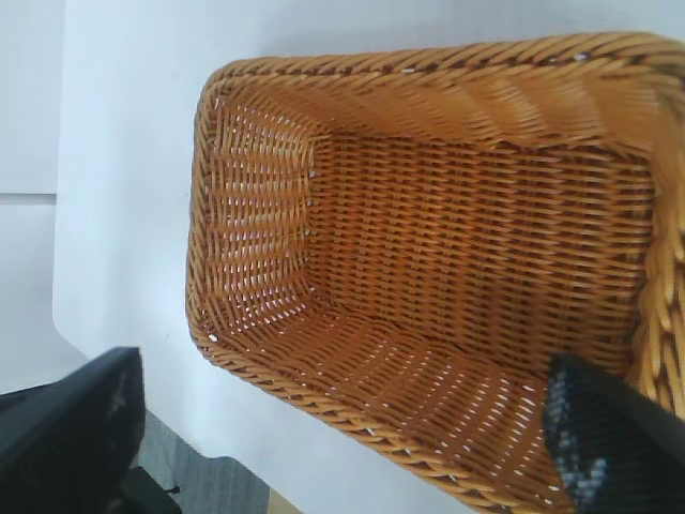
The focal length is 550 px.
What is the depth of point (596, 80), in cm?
19.5
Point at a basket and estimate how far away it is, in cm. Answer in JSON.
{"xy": [422, 222], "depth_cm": 33.3}
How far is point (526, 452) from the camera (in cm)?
25.5
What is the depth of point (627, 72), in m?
0.18
